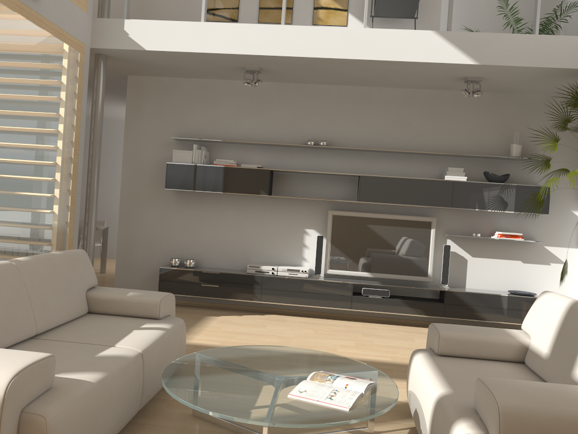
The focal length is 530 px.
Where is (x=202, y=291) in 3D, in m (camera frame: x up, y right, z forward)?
(-0.84, -0.99, 6.05)

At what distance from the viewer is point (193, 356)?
2.98m

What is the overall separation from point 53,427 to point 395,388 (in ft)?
5.21

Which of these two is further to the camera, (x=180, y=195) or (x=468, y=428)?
(x=180, y=195)

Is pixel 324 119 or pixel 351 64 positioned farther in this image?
pixel 324 119

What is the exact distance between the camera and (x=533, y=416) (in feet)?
6.53

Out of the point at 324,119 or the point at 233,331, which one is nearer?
the point at 233,331

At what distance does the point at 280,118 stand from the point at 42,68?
265 cm

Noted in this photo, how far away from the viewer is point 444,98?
20.0 ft

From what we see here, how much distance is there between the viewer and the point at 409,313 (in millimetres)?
5855

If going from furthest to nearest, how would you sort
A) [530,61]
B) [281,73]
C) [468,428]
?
[281,73] → [530,61] → [468,428]

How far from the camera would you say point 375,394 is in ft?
8.44

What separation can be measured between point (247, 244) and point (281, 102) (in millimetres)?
1723

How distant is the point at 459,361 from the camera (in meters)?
3.07

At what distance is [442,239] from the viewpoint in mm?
6109

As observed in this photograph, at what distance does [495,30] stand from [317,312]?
4.43 m

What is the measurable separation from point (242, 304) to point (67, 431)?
13.9ft

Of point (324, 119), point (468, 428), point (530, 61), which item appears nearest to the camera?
point (468, 428)

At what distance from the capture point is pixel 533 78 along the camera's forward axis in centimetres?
535

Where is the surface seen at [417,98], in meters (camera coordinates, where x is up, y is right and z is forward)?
(1.37, 1.48, 6.11)

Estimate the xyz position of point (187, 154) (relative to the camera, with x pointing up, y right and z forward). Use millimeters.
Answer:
(709, -1157, 6061)

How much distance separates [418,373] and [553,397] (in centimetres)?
93

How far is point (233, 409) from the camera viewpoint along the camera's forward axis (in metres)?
2.26
